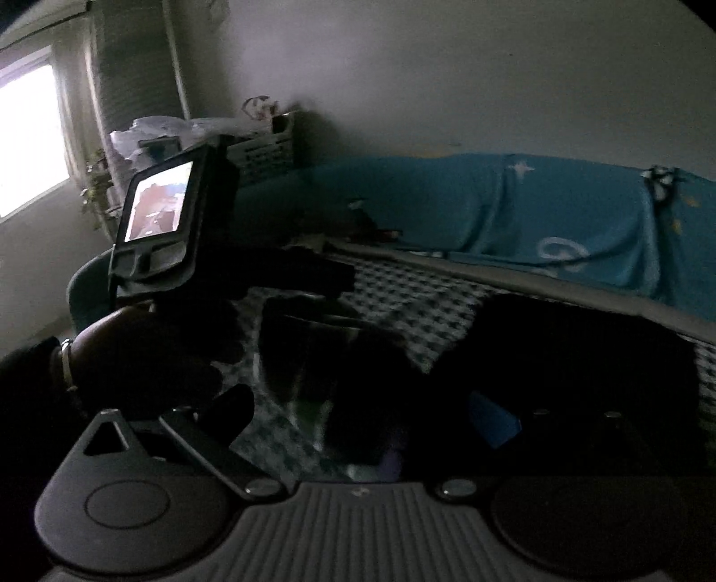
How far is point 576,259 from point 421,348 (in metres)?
0.250

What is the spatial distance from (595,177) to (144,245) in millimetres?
490

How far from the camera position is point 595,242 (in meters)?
0.346

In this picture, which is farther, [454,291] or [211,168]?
[454,291]

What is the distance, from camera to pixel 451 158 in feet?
1.625

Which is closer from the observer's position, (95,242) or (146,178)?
(146,178)

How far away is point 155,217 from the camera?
17.1 centimetres

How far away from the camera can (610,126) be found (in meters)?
0.324

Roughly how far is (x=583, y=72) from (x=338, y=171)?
1.741ft

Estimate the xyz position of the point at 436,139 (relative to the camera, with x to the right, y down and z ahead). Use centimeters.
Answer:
(15.3, -32.3, 56.8)

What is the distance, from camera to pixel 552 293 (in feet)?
1.250

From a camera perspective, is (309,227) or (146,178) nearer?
(146,178)

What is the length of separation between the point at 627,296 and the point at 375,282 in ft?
1.235

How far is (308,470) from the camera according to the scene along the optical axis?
25.1cm

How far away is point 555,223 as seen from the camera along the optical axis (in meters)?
0.387

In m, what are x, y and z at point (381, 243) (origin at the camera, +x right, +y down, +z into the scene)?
(0.045, -0.122, 0.628)

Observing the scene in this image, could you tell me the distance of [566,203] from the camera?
0.367 metres
